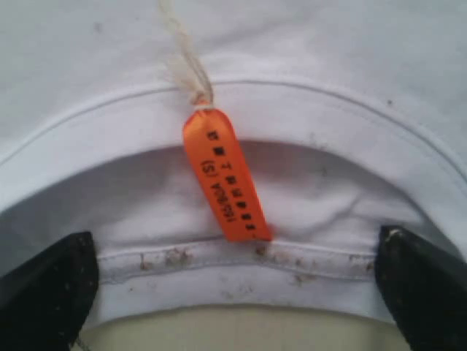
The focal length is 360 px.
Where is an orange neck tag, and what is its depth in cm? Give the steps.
Location: (225, 176)
Endpoints: (202, 188), (248, 169)
Span in the image = √((248 − 202)² + (188 − 169)²) = 50 px
Actual span ≈ 1.4 cm
Depth = focal length × actual span / span in the image = 360 × 1.4 / 50 = 10.1 cm
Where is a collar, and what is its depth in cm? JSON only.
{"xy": [241, 271], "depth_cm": 12.7}
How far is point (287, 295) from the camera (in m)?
0.129
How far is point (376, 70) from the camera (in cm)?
11.4
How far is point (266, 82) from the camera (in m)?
0.111
